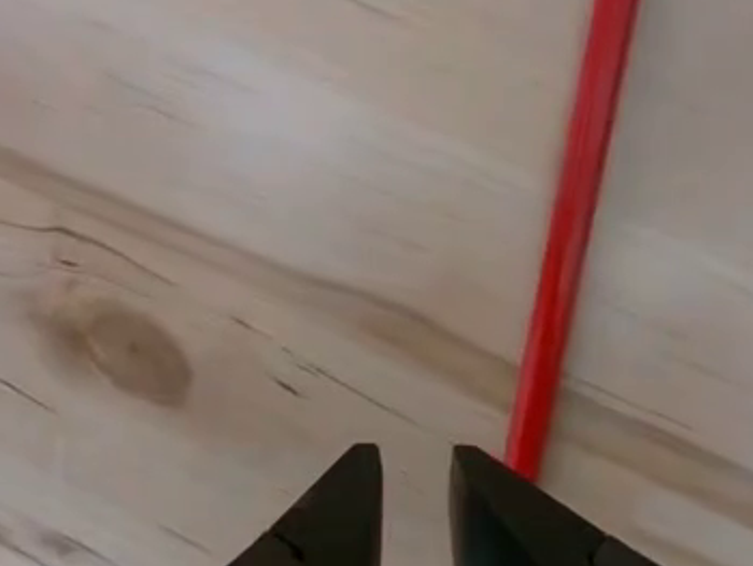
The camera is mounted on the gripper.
Vertically, in the gripper's view, how far is the thin red pencil at (569, 222) from the jaws' center line? [inches]
Approximately 1.4 in up.
how much do we shift the wrist sideways to center the fingers on the thin red pencil at (569, 222)
[inches]
1.1 in right.
How much more forward travel do the fingers need to be level with the thin red pencil at (569, 222)? [inches]
About 1.3 in along the axis.
